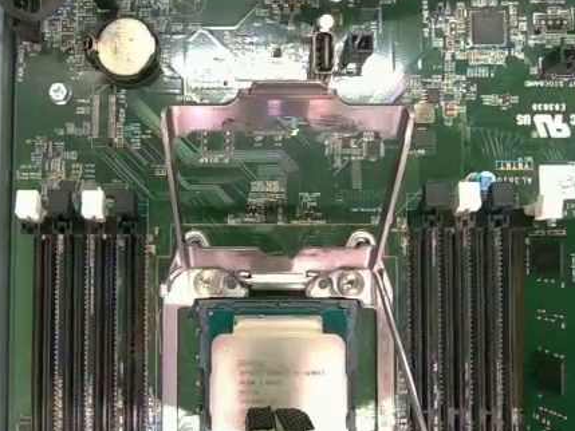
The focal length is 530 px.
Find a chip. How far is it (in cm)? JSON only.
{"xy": [488, 23], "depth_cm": 18.0}
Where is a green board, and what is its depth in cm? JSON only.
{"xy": [457, 55], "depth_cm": 18.0}
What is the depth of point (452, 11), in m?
0.180
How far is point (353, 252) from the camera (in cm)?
17.5
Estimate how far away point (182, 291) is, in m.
0.175
